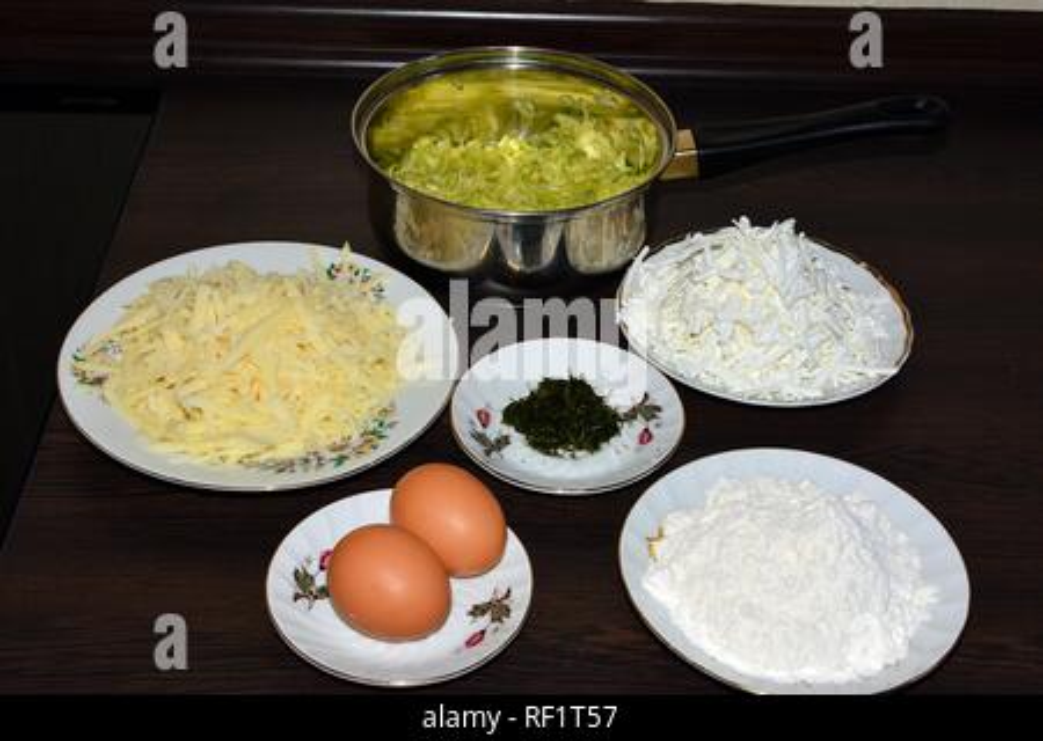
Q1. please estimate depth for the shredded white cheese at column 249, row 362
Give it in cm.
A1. Approximately 103.5 cm

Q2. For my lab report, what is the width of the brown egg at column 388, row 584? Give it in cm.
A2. Approximately 4.8 cm

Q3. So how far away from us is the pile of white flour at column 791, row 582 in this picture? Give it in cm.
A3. Approximately 94.8 cm

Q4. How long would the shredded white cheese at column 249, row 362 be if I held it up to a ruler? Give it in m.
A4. Approximately 0.159 m

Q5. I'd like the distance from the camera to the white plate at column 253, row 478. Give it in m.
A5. Approximately 0.984 m

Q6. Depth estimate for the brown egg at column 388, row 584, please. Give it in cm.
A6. Approximately 91.6 cm

